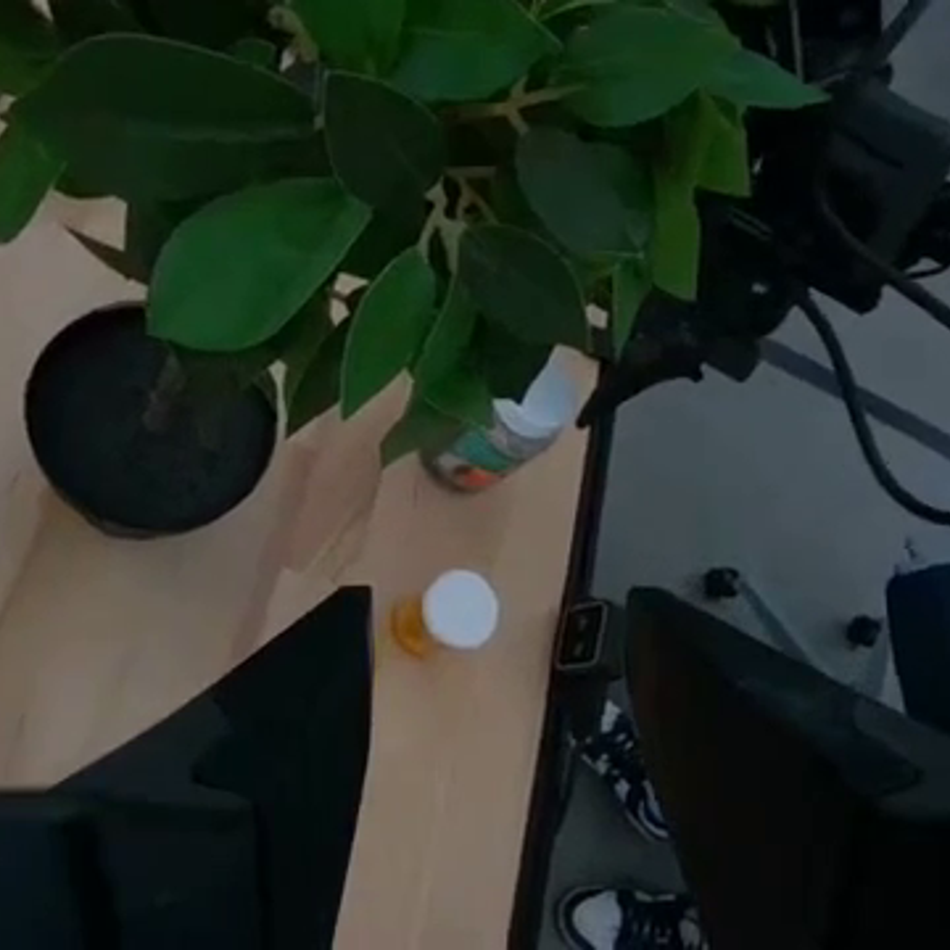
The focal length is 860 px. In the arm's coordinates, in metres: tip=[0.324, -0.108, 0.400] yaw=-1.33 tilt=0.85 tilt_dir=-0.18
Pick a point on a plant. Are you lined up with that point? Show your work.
Plant: at (436, 167)
Going straight down, the gripper lands at: (124, 797)
Error right in the picture ≈ -0.004 m
Error up in the picture ≈ 0.085 m
Picture right, in the arm's axes = (cos(yaw), sin(yaw)) = (cos(-1.33), sin(-1.33)) = (0.238, -0.971)
Picture up, in the arm's axes = (-sin(yaw), cos(yaw)) = (0.971, 0.238)
Move = error right * picture right + error up * picture up = -0.004 * (0.238, -0.971) + 0.085 * (0.971, 0.238) = (0.082, 0.024) m
Goal = tip + move = (0.324, -0.108) + (0.082, 0.024) = (0.406, -0.084) m
Length of the move = sqrt(0.082^2 + 0.024^2) = 0.085 m
Lined up (within 0.02 m)? 0.085 >= 0.02, so no
